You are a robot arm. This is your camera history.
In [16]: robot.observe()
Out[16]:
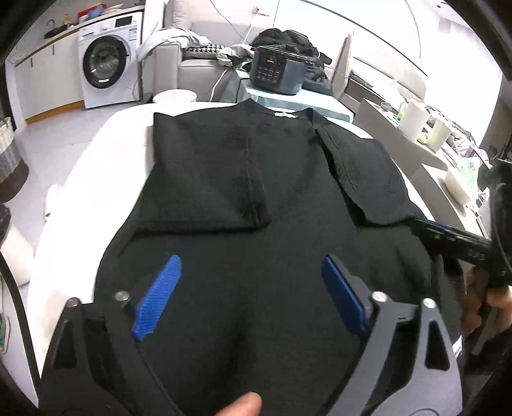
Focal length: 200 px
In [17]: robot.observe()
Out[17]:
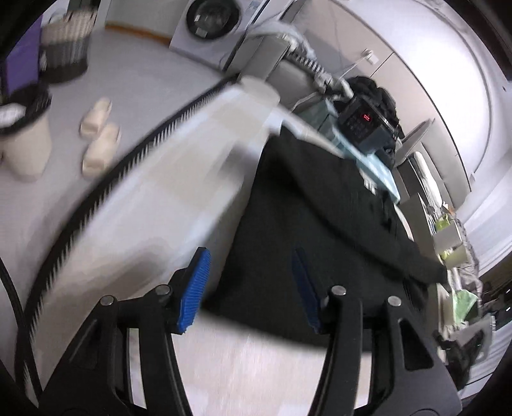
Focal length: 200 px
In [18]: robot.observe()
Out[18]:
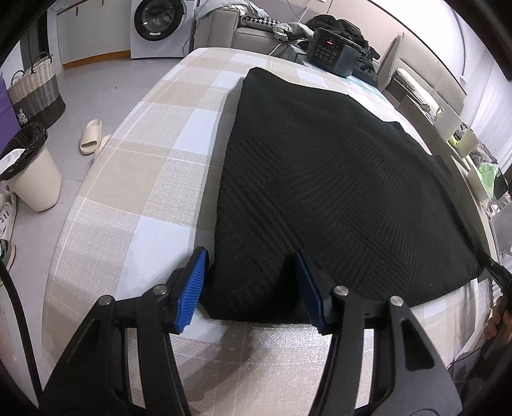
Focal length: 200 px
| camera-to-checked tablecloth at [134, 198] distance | 15.6 cm |
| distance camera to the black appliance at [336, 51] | 75.6 cm |
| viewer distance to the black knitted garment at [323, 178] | 19.5 cm |
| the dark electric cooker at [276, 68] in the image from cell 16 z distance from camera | 82.0 cm |
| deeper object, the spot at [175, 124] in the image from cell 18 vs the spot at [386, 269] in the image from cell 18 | the spot at [175, 124] in the image from cell 18 |
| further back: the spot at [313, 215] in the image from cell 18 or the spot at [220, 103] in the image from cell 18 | the spot at [220, 103] in the image from cell 18 |
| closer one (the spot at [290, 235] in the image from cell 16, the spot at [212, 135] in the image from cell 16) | the spot at [290, 235] in the image from cell 16 |
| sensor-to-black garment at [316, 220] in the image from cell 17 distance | 24.1 cm |
